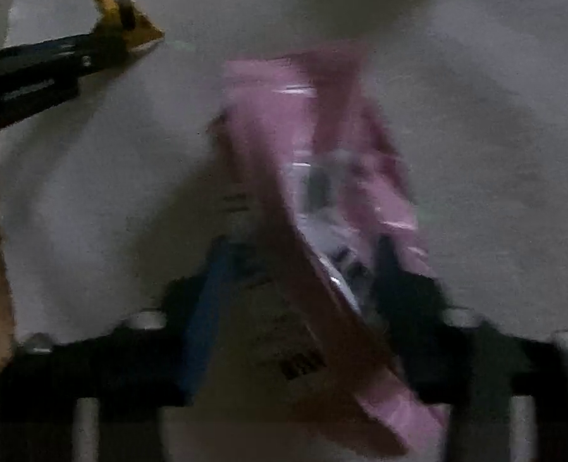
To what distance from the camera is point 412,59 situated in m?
0.158

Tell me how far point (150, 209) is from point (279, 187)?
96 mm

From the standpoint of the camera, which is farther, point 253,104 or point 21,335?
point 21,335

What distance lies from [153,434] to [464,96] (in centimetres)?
16.5

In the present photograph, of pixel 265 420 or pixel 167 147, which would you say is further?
pixel 167 147

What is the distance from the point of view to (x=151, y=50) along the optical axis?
0.675ft

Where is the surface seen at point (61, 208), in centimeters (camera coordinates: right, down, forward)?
(-13.3, -0.7, 20.5)

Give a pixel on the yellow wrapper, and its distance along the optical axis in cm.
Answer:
[119, 16], 17.6 cm

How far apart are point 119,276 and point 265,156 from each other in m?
0.113

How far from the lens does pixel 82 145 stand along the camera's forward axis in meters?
0.208

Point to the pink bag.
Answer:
[325, 192]

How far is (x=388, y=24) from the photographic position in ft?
0.537

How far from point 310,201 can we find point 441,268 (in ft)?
0.208

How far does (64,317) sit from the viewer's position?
19.3 centimetres

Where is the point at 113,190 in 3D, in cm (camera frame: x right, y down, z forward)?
(-9.2, -1.8, 19.5)

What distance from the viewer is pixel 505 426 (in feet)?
0.178

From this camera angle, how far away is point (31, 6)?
27.1cm

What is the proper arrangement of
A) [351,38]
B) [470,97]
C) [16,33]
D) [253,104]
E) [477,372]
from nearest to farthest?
[477,372]
[253,104]
[470,97]
[351,38]
[16,33]

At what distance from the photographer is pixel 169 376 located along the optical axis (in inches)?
3.00
